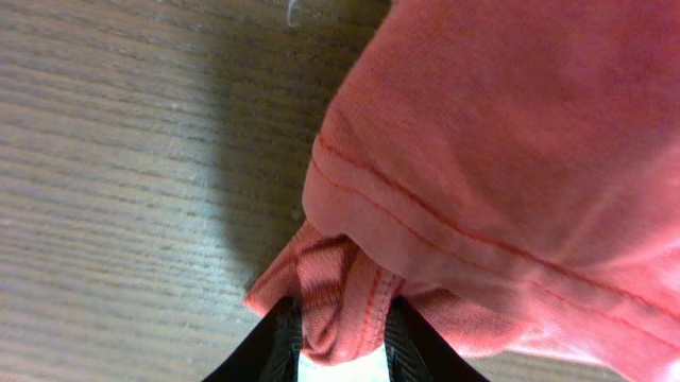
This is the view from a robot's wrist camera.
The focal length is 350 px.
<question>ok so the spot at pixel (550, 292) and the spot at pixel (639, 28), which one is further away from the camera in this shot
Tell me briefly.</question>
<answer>The spot at pixel (550, 292).</answer>
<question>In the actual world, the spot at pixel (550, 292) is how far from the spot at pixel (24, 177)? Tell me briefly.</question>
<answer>Somewhere around 14.3cm.</answer>
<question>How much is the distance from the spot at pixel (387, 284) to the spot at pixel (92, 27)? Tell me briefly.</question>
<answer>Approximately 9.2cm.</answer>
